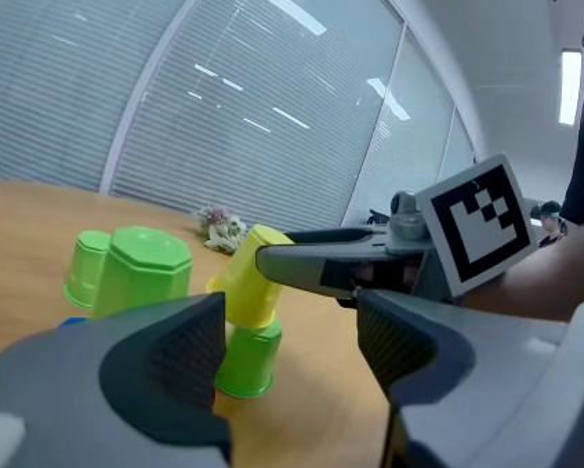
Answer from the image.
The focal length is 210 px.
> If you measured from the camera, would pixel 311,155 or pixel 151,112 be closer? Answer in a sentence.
Between pixel 311,155 and pixel 151,112, the lens is nearest to pixel 151,112.
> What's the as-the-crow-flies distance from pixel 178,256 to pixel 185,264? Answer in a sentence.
Between pixel 178,256 and pixel 185,264, the distance is 0.6 centimeters.
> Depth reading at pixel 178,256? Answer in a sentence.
Pixel 178,256 sits 11.5 centimeters from the camera.
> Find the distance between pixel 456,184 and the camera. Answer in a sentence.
Pixel 456,184 lies at roughly 9.3 centimeters from the camera.
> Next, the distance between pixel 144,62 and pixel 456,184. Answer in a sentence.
The distance from pixel 144,62 to pixel 456,184 is 87.5 centimeters.
